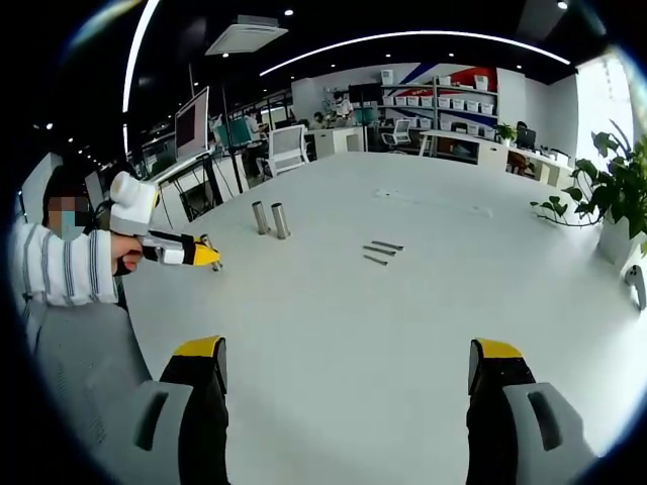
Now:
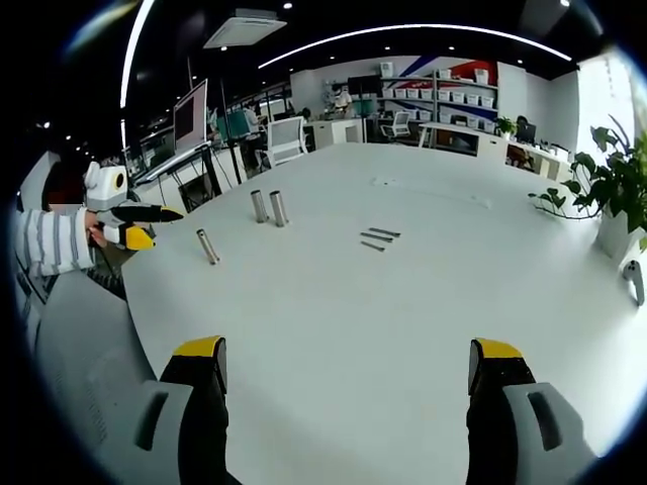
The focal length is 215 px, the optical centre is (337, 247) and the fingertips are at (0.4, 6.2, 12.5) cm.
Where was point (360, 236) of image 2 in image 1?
[363, 250]
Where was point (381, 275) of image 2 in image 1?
[384, 288]
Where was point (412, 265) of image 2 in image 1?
[415, 278]
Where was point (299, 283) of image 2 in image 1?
[302, 296]
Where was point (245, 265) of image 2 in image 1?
[247, 276]
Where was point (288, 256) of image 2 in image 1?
[290, 268]
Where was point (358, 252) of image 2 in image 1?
[361, 264]
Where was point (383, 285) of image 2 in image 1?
[386, 299]
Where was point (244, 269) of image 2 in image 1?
[246, 280]
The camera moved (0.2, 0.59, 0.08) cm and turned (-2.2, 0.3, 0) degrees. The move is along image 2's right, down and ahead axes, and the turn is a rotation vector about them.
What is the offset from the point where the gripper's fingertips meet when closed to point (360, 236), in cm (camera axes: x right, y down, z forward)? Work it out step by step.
In image 1: (363, 250)
Lens distortion: small
Corrected for the turn = (363, 250) rotated by (2.2, -0.3, 0) degrees = (362, 242)
Disparity in y = 242 - 236 = 6 px, too small to triangulate
Depth ≈ 33.4 cm
Right of the camera = (x - centre x) * depth / focal length = (360 - 337) * 33.4 / 215 = 3.6 cm
Down from the camera = (y - centre y) * depth / focal length = (236 - 247) * 33.4 / 215 = -1.7 cm
Offset = (right, down, depth) - fingertips = (3.6, -1.7, 33.4) - (0.4, 6.2, 12.5) = (3.2, -7.9, 20.9) cm
Between the fingers? no
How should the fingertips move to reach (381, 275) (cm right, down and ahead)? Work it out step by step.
In image 1: (384, 288)
Lens distortion: small
Corrected for the turn = (384, 288) rotated by (2.2, -0.3, 0) degrees = (383, 279)
Disparity in y = 279 - 275 = 4 px, too small to triangulate
Depth ≈ 26.1 cm
Right of the camera = (x - centre x) * depth / focal length = (381 - 337) * 26.1 / 215 = 5.3 cm
Down from the camera = (y - centre y) * depth / focal length = (275 - 247) * 26.1 / 215 = 3.4 cm
Offset = (right, down, depth) - fingertips = (5.3, 3.4, 26.1) - (0.4, 6.2, 12.5) = (4.9, -2.8, 13.6) cm
Between the fingers? no
